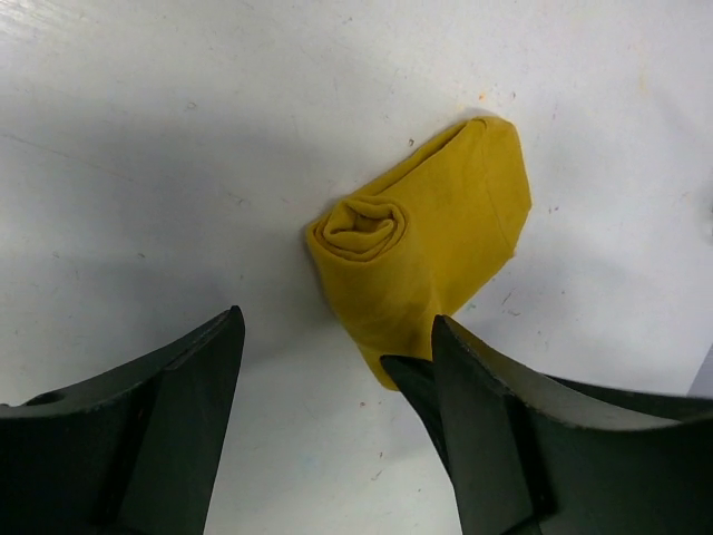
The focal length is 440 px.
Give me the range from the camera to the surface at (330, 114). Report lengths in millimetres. 156 mm.
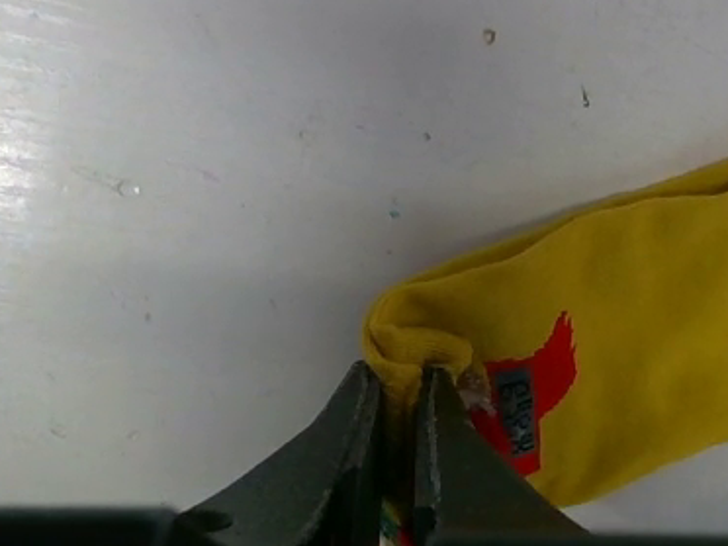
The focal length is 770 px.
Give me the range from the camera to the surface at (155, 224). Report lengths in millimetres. 151 mm.
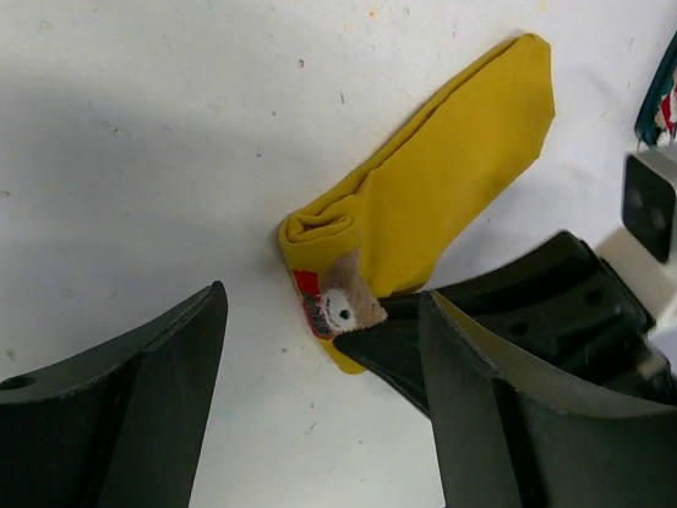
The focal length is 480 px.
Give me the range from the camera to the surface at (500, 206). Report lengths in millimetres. 316 mm.
